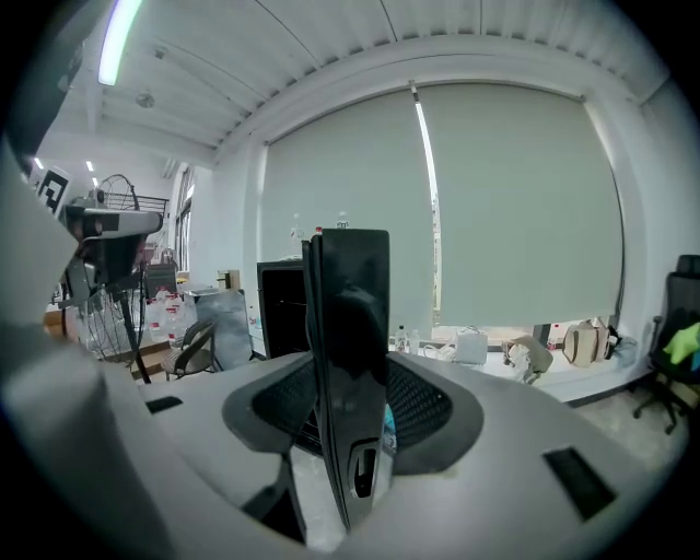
<question>How much larger is the depth of point (254, 312) than that of point (413, 173) in cm?</question>
<answer>62.5cm.</answer>
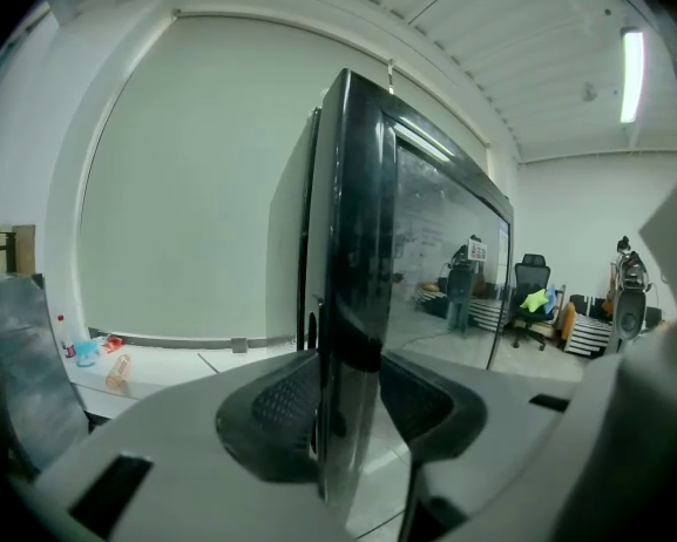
<question>How much larger is the depth of point (219, 295) than that of point (414, 149) in cm?</question>
<answer>63.8cm.</answer>
